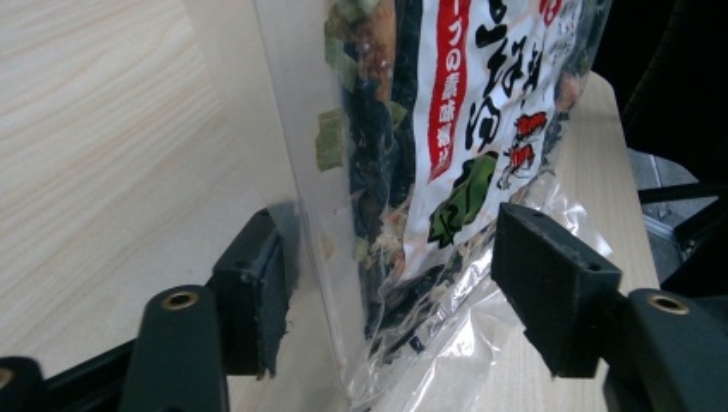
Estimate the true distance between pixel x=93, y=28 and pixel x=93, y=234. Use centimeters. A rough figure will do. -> The distance is about 16 centimeters.
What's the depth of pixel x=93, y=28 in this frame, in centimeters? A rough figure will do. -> Its depth is about 24 centimeters.
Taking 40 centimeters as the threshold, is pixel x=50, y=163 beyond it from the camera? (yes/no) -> No
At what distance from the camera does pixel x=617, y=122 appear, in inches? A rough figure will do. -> The depth is 14 inches.
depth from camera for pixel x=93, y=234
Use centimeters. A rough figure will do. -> Its depth is about 16 centimeters.
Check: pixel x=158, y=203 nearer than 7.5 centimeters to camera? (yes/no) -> No
